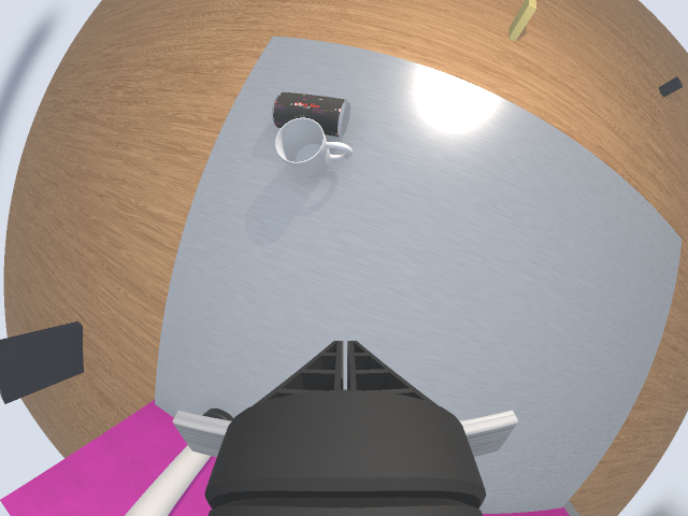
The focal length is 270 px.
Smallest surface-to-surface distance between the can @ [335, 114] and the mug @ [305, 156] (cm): 0.8
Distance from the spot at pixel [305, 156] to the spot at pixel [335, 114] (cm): 9.8
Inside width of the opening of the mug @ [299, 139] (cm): 6.9
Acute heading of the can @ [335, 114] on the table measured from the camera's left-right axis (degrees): 14
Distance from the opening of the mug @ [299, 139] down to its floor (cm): 9.2
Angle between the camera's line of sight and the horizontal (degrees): 85
